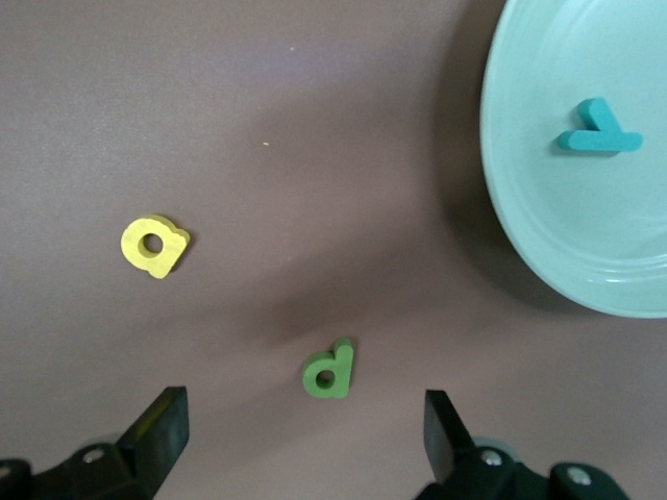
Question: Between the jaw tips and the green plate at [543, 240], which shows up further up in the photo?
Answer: the green plate at [543, 240]

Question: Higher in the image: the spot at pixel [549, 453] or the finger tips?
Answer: the finger tips

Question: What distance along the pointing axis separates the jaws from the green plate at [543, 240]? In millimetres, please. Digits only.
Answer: 30

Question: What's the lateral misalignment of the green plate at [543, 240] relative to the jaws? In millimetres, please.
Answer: right 108

